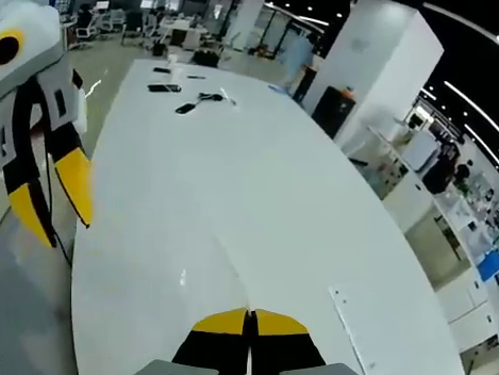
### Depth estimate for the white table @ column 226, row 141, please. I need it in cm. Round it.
81

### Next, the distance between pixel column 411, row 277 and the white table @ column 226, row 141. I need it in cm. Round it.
90

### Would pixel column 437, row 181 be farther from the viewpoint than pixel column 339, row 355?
yes

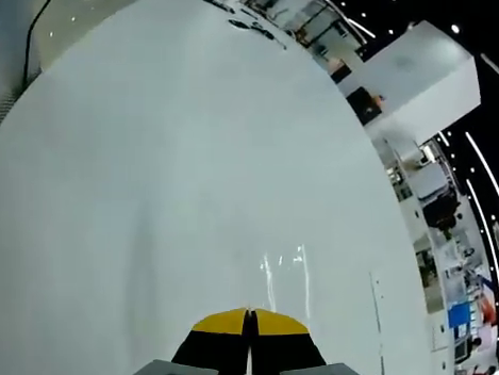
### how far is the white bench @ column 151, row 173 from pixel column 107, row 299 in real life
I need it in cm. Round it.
12

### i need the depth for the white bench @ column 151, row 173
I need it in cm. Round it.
19

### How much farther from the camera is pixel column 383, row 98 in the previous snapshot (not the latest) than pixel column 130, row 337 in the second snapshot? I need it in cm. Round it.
219

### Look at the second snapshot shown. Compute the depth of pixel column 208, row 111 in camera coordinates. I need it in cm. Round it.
29

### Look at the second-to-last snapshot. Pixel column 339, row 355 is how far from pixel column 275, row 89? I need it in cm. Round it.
176

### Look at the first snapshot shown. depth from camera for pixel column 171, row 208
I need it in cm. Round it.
51

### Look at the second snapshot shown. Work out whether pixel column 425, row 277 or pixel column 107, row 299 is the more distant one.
pixel column 425, row 277

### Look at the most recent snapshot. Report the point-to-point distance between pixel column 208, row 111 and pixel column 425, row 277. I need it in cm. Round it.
502

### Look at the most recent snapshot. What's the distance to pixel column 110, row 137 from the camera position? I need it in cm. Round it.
18

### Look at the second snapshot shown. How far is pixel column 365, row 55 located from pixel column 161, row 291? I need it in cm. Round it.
367

